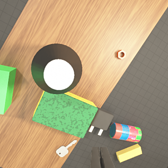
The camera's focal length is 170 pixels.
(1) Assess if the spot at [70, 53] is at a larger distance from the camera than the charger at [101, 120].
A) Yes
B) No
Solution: B) No
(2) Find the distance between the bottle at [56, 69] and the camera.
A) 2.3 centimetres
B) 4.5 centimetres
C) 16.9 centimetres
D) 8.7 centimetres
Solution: C) 16.9 centimetres
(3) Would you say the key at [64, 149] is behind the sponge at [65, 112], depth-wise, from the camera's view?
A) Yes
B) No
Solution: A) Yes
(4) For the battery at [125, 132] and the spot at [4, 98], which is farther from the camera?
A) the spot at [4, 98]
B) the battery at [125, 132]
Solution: B) the battery at [125, 132]
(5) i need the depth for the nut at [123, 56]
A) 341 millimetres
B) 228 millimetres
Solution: A) 341 millimetres
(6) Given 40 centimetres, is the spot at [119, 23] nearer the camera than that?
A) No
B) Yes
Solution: B) Yes
